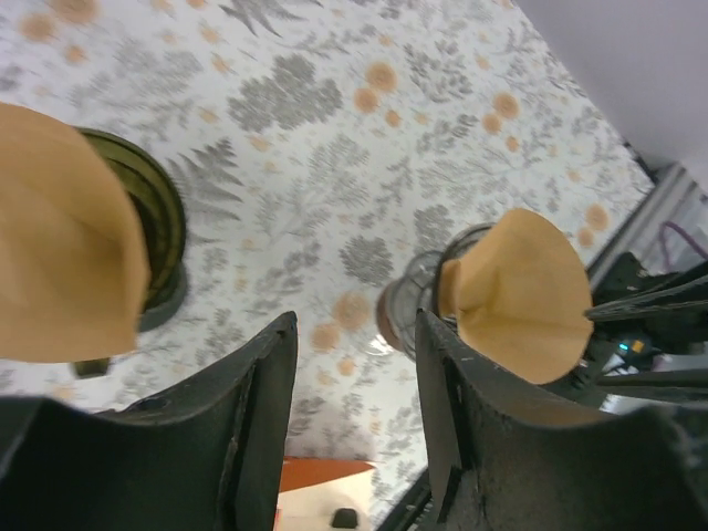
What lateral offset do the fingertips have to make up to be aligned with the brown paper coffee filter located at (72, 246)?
Left 156 millimeters.
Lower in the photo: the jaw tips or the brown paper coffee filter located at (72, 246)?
The jaw tips.
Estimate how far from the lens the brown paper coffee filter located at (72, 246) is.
About 236 millimeters.
